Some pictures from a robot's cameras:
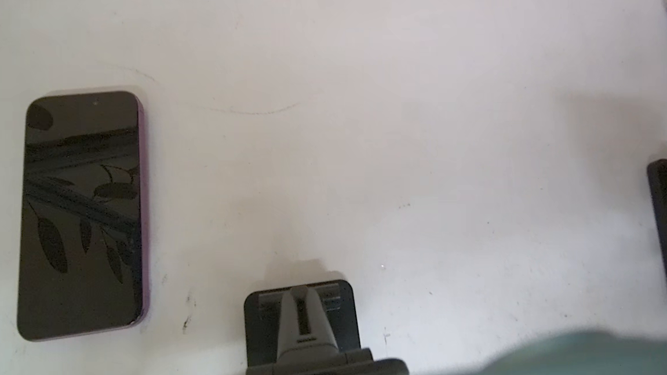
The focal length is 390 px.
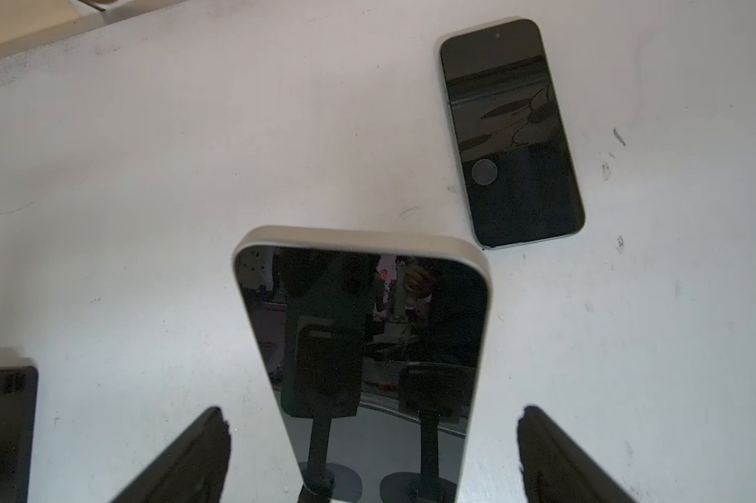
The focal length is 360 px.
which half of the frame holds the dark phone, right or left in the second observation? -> right
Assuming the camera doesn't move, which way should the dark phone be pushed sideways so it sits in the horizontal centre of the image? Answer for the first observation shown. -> right
